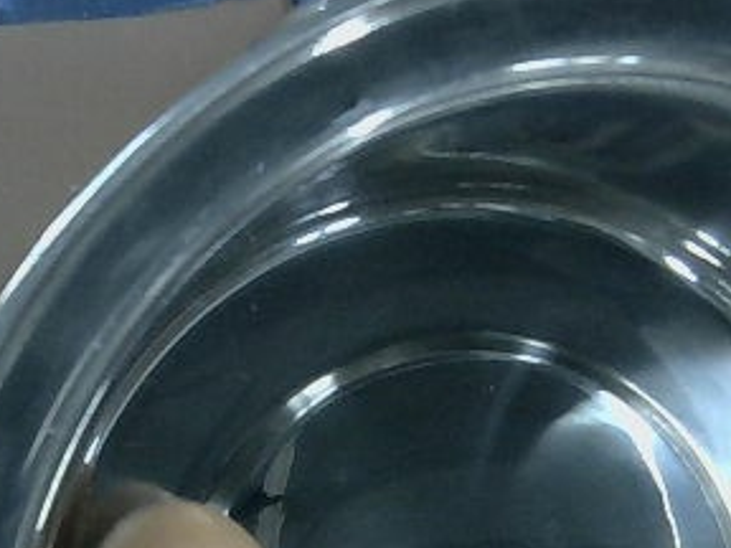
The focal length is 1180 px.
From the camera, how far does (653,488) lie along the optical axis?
0.275 m

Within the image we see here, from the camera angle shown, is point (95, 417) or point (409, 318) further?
point (409, 318)

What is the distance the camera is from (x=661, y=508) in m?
0.275

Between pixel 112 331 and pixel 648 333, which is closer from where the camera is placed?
pixel 112 331

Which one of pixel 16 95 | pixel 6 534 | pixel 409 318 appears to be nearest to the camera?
pixel 6 534

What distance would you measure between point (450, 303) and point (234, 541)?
7.4 cm

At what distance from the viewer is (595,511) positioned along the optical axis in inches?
10.66

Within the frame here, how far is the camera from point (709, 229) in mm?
255

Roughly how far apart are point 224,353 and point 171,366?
0.012 metres

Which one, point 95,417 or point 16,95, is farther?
point 16,95

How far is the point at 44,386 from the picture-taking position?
15.6 cm

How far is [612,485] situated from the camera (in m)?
0.272

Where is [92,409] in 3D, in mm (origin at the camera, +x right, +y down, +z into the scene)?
(-39, 19, 165)

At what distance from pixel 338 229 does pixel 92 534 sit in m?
0.081

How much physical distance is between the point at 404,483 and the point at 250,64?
12.3cm

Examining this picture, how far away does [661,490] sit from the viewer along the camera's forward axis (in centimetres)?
27.5

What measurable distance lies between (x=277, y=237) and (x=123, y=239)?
8.3 cm

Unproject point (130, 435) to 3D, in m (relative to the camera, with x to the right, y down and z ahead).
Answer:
(-0.048, 0.033, 0.236)

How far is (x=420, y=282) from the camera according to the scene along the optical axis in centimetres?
25.8

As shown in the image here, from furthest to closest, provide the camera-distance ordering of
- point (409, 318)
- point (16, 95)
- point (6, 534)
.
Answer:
point (16, 95), point (409, 318), point (6, 534)

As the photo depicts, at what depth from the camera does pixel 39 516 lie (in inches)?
6.29

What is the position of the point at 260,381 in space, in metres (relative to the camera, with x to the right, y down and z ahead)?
(-0.022, 0.023, 0.249)

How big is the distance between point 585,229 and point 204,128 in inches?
4.71
